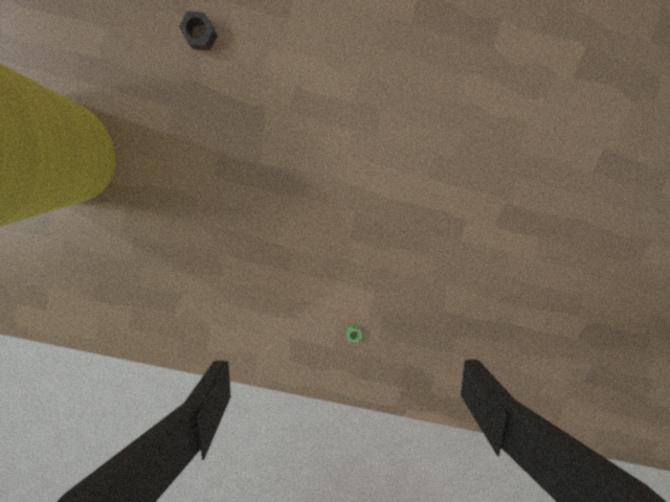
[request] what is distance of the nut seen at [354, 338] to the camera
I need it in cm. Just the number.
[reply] 22.7
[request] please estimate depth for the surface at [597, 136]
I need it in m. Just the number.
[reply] 0.207
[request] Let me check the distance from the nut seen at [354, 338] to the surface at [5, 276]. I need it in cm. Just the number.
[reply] 23.0
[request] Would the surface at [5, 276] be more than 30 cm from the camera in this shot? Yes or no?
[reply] no
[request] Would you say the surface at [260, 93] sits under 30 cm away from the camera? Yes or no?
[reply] yes
